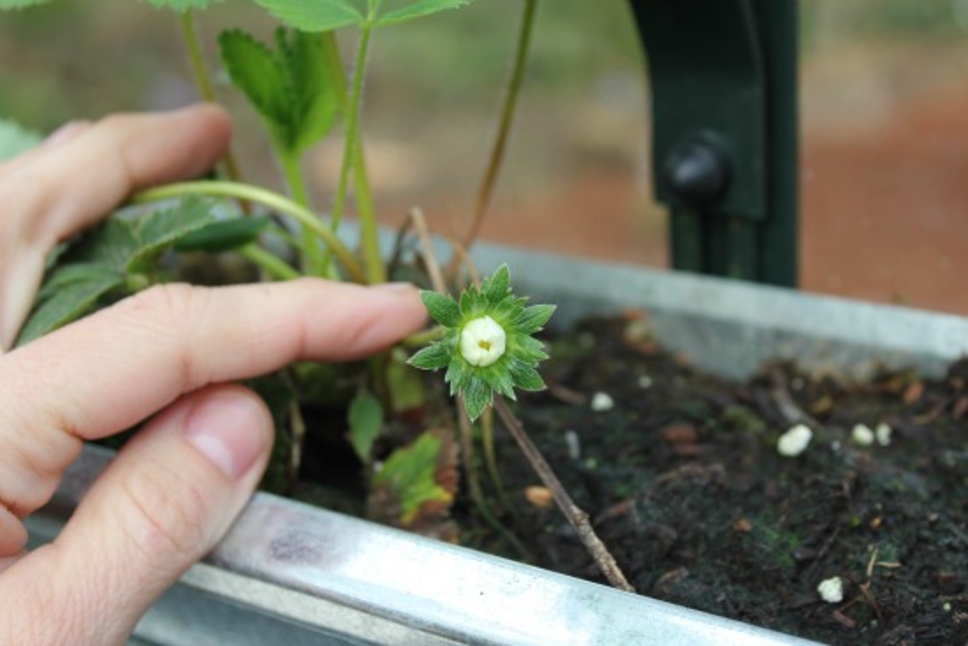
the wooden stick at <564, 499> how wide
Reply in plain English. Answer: In reality, the wooden stick at <564, 499> is 0.3 cm wide.
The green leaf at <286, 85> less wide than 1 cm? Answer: no
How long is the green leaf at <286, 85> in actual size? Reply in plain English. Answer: Based on the photo, the length of the green leaf at <286, 85> is estimated at 3.8 cm.
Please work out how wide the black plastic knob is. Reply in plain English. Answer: The real width of the black plastic knob is roughly 2.1 cm.
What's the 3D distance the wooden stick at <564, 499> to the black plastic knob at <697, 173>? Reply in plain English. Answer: In the real scene, the wooden stick at <564, 499> and the black plastic knob at <697, 173> are separated by 16.7 cm, point to point.
